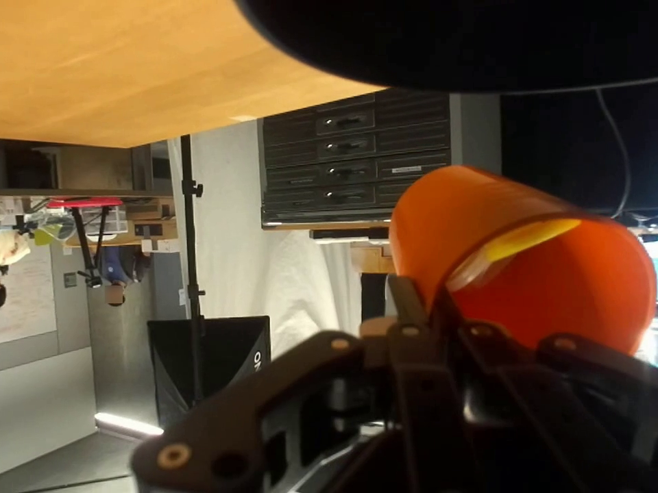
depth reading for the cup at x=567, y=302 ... 19.2cm.
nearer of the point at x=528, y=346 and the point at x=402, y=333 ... The point at x=402, y=333.
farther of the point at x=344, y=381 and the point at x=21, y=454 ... The point at x=21, y=454.
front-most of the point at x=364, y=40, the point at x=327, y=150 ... The point at x=364, y=40.
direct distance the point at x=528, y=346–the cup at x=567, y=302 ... 2.2cm.
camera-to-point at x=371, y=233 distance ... 154.6cm.
